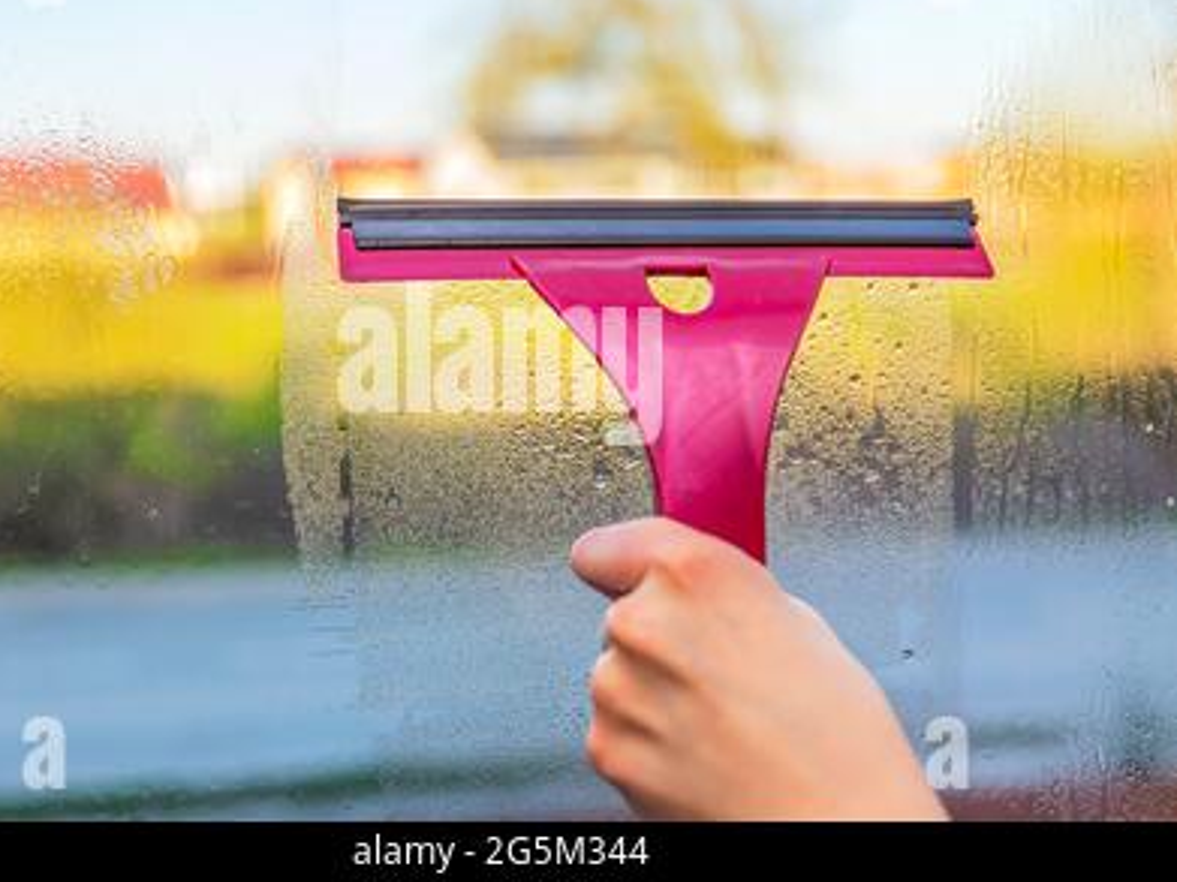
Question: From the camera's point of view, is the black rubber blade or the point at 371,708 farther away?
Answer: the point at 371,708

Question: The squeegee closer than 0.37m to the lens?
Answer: no

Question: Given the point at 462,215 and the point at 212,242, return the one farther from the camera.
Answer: the point at 212,242

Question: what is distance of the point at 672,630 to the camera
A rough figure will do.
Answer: 0.70m

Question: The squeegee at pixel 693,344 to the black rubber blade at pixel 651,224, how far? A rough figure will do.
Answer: 0.10m

